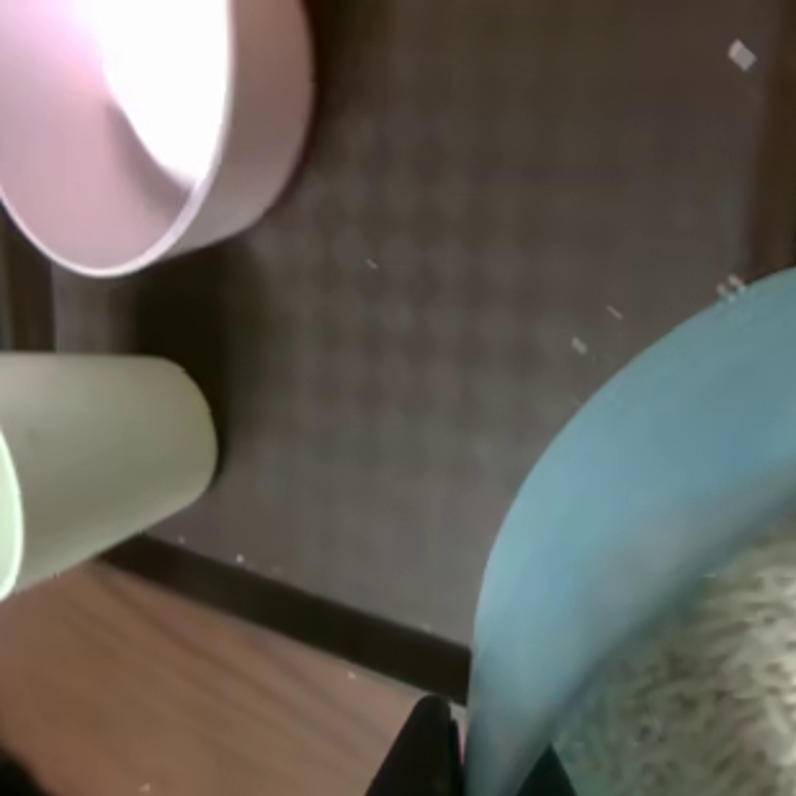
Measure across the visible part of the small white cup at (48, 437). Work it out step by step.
Real span ≈ 7.0 cm
Endpoints: (48, 354), (48, 578)
Apparent span = 578 - 354 = 224 px
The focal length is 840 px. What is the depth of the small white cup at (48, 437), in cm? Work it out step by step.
Depth = focal length · real span / apparent span = 840 · 7.0 / 224 = 26.2 cm
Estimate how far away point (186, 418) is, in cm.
29.2
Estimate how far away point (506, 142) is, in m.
0.221
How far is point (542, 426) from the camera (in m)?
0.233
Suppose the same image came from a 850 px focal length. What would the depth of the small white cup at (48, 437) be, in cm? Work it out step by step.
Depth = focal length · real span / apparent span = 850 · 7.0 / 224 = 26.6 cm
